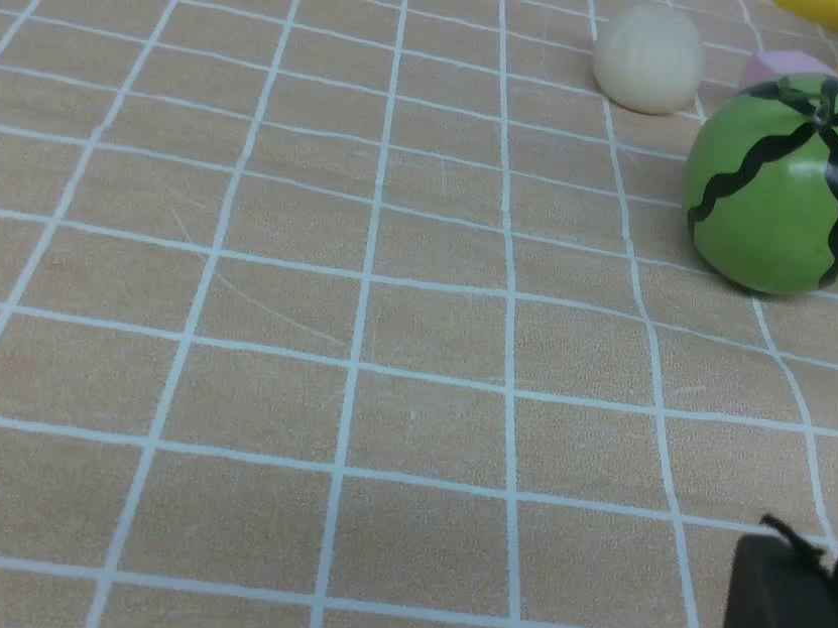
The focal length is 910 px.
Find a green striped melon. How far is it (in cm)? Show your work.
Position in the image: (796, 183)
Edges: (796, 76), (796, 292)
Apparent size = 292 - 76 = 216 px
True size ≈ 7.2 cm
Distance = focal length · true size / apparent size = 910 · 7.2 / 216 = 30.3 cm
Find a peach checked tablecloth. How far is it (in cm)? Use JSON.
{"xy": [214, 403], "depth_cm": 24.8}
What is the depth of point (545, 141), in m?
0.379
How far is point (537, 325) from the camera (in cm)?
29.7
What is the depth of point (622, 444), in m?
0.270
